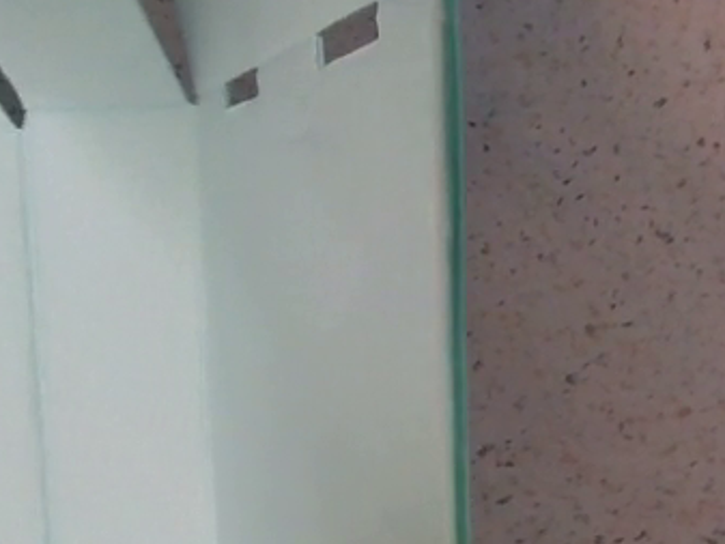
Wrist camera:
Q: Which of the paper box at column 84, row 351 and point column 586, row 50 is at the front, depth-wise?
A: The paper box at column 84, row 351.
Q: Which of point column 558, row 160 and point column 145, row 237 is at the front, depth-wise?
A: Point column 145, row 237.
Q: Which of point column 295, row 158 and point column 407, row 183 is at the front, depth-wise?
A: Point column 407, row 183.
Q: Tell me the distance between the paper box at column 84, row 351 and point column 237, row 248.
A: 5.1 cm.
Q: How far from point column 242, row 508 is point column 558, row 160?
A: 15.5 cm.
